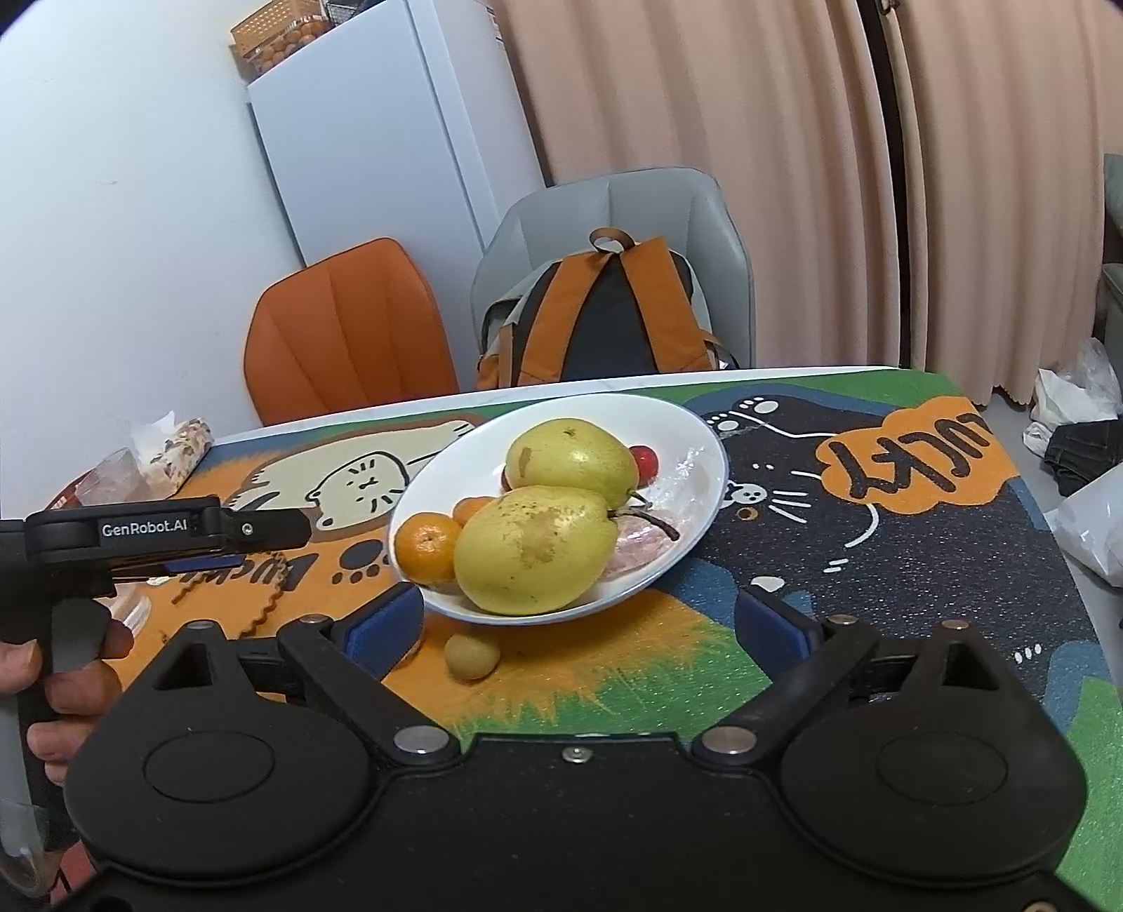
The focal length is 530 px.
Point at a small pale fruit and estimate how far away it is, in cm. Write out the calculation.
Location: (563, 451)
Endpoints: (511, 445), (638, 474)
Size in pixels = √((638 - 511)² + (474 - 445)²) = 130 px
Actual size ≈ 7.7 cm
Distance from the camera = focal length · actual size / size in pixels = 530 · 7.7 / 130 = 31.4 cm
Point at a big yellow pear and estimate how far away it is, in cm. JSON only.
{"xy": [535, 546], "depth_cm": 22.2}
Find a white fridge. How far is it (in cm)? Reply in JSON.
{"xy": [391, 128], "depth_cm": 89.6}
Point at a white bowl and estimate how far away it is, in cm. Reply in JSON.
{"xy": [688, 489], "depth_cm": 29.8}
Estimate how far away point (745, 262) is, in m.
0.66
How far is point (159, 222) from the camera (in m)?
0.73
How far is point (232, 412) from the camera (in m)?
0.96
